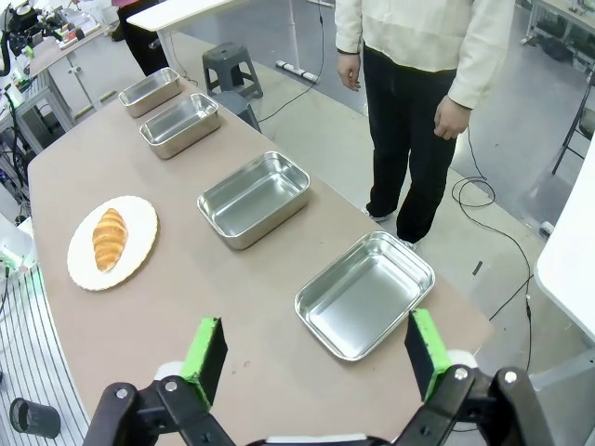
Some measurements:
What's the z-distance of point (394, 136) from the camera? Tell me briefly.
114.7 cm from the camera.
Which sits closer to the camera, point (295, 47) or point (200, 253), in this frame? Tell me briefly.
That's point (200, 253).
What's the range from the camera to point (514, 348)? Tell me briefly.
Looks like 118.6 cm.
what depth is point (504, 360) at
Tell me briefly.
The depth is 117.0 cm.
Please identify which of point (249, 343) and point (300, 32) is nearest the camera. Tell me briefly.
Closer: point (249, 343)
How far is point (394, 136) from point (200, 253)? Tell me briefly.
They're about 86.1 cm apart.
